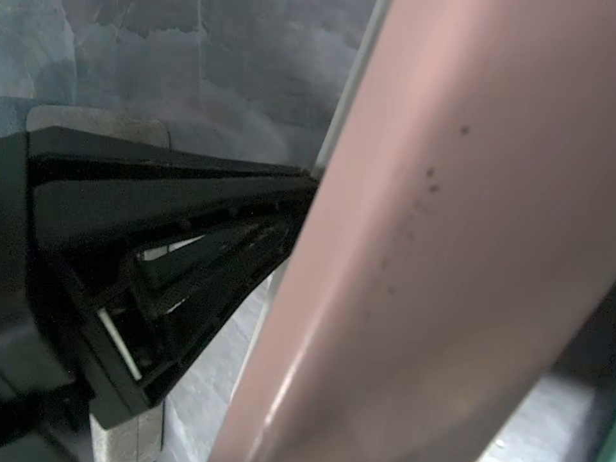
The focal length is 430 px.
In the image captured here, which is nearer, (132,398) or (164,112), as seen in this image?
(132,398)

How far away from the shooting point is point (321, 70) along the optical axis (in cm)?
15.2

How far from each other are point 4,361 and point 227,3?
147 millimetres

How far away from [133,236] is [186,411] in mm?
121

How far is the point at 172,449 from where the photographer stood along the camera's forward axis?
20.2cm

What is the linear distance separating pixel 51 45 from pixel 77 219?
19.3 centimetres

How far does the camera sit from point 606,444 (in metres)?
0.11

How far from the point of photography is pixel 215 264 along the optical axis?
12.6 centimetres

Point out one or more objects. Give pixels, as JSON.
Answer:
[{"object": "raised lid", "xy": [527, 191]}]

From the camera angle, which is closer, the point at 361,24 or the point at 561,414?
the point at 561,414

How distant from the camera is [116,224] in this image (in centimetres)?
9.7

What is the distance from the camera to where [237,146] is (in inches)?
6.75

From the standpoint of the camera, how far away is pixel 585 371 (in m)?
0.12

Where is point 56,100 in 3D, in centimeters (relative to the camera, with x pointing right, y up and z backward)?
(-14.4, 6.9, -23.5)

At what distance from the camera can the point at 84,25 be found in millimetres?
217

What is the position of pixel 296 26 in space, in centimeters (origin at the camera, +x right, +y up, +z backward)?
(-0.5, 6.5, -15.6)
